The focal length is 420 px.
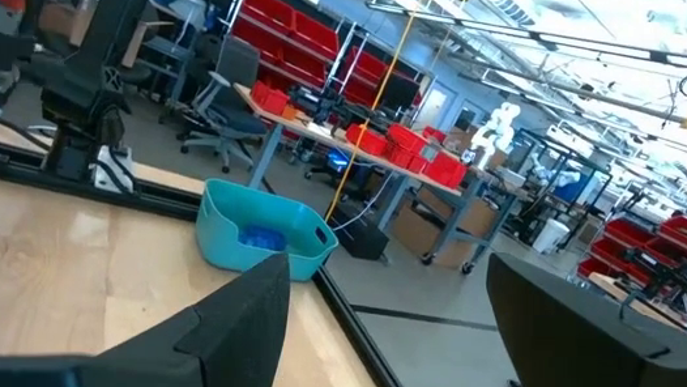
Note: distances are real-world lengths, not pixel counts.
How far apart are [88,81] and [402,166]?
260.2 cm

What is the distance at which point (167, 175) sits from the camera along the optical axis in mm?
729

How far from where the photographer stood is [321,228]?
0.70m

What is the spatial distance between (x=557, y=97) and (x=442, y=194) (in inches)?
86.95

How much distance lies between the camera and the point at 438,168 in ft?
10.75

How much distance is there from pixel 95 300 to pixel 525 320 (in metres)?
0.44

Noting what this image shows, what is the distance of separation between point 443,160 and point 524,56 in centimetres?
256.9

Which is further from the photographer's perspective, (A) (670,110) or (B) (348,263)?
(A) (670,110)

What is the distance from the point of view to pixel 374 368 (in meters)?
0.51

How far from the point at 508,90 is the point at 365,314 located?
371.0 cm

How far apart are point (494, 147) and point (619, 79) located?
2320 millimetres

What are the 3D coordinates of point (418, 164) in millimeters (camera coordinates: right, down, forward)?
(557, -216, 3131)

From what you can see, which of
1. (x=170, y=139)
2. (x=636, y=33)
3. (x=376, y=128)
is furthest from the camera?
(x=636, y=33)

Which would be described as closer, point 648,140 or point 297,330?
point 297,330

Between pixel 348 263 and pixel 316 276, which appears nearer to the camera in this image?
pixel 316 276

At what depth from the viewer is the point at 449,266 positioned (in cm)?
402.0

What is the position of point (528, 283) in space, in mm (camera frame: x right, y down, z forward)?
(38, 18, 86)

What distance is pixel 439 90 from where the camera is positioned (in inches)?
194.25

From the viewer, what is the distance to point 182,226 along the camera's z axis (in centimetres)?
62.7

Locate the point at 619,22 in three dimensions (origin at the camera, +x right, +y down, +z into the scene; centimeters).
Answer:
(280.1, -172.7, 423.0)

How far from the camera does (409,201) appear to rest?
4.07m

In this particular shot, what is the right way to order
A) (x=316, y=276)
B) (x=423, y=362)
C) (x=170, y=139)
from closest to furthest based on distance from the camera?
(x=316, y=276) → (x=423, y=362) → (x=170, y=139)

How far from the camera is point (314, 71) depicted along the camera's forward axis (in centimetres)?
423.3
